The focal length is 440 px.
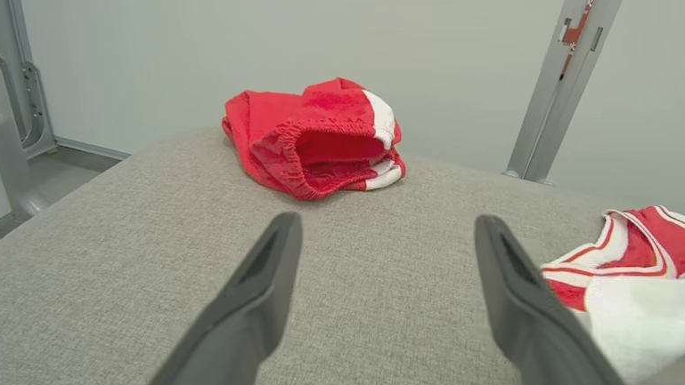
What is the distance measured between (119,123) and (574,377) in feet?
3.344

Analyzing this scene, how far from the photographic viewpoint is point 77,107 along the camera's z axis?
946 mm

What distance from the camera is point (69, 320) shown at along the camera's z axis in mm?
242

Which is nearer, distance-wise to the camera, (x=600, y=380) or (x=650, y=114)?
(x=600, y=380)

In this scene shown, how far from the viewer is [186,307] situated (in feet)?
0.830

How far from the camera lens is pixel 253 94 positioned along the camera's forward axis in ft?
1.433

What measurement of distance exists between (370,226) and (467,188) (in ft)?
0.425

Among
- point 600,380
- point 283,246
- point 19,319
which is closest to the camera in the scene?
point 600,380

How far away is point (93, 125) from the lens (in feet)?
3.146

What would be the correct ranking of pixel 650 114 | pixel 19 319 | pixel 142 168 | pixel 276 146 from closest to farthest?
1. pixel 19 319
2. pixel 276 146
3. pixel 142 168
4. pixel 650 114

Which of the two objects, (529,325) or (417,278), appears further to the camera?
(417,278)

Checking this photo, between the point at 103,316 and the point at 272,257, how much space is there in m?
0.205

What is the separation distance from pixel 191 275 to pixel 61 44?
83.7 cm

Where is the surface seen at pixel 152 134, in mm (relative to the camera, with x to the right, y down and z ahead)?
(-390, -119, 926)

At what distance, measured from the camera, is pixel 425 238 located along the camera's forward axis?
32.2cm

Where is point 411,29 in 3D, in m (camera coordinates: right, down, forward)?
(0.113, -0.262, 0.697)

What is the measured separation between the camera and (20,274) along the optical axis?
0.274 m

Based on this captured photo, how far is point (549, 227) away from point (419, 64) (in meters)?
0.437

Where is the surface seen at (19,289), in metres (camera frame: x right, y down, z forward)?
(-0.191, 0.058, 0.263)

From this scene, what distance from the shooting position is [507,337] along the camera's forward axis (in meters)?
0.081

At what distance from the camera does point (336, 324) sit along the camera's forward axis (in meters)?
0.248

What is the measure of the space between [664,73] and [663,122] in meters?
0.079

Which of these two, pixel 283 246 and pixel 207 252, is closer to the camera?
pixel 283 246
